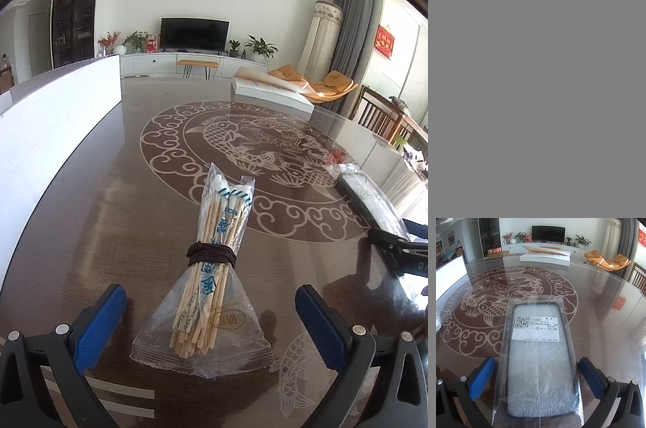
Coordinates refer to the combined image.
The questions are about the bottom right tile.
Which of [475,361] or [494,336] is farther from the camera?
[494,336]

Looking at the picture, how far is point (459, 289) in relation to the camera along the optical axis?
233mm

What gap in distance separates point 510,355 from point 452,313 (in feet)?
0.62

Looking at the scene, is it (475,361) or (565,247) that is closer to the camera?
(475,361)

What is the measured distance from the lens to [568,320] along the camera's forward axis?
155 mm

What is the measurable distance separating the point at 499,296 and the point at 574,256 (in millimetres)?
2734

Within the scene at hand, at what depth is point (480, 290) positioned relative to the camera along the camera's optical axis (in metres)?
0.21

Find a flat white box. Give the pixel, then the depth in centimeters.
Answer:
(545,257), 33.4 centimeters

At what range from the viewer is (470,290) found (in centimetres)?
21.6

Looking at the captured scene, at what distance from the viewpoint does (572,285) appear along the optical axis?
0.23m

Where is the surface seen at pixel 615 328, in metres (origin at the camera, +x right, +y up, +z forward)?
(0.141, -0.007, 0.151)

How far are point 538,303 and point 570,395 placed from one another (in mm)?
138

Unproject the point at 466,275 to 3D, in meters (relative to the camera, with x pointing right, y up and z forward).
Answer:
(-0.329, 0.221, 0.313)

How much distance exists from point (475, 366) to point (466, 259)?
4935 mm

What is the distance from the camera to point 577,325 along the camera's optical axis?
15.0 centimetres

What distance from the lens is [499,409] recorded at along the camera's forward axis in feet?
0.20

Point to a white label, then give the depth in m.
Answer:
(535, 332), 0.123 m

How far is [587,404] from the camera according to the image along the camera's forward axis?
0.253ft

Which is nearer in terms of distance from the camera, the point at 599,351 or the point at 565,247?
the point at 599,351
